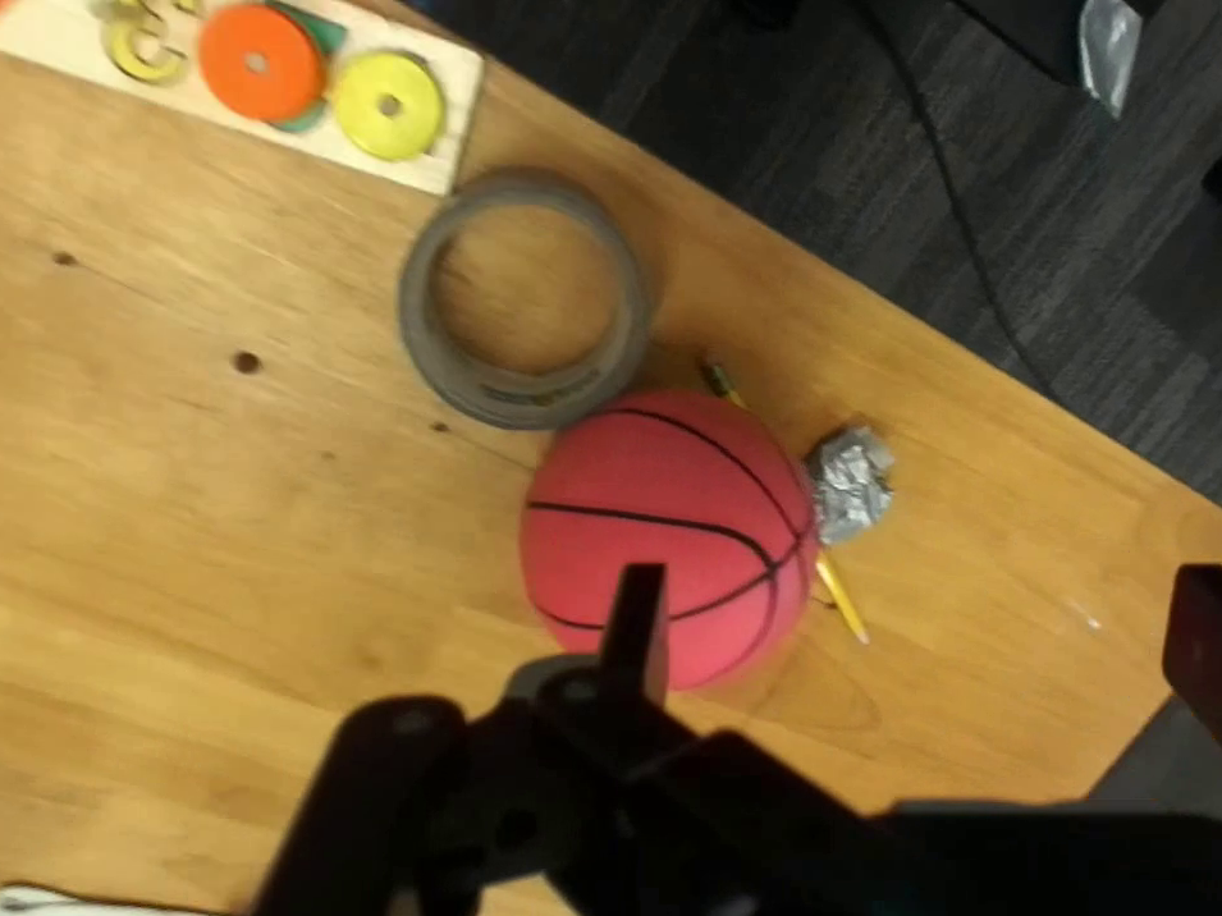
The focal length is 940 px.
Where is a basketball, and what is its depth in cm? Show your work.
Location: (669, 484)
Edge pixels: (532, 484), (808, 583)
Span in the image = √((808 − 532)² + (583 − 484)²) = 293 px
Actual span ≈ 11.1 cm
Distance from the camera = focal length × actual span ÷ span in the image = 940 × 11.1 ÷ 293 = 35.6 cm
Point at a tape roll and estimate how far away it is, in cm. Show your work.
Location: (511, 398)
Edge pixels: (453, 196), (589, 412)
Span in the image = √((589 − 453)² + (412 − 196)²) = 255 px
Actual span ≈ 9.4 cm
Distance from the camera = focal length × actual span ÷ span in the image = 940 × 9.4 ÷ 255 = 34.7 cm
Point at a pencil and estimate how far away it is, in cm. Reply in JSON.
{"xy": [709, 369], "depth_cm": 41.3}
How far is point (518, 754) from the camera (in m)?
0.111
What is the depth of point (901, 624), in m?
0.495
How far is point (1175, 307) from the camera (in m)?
1.468
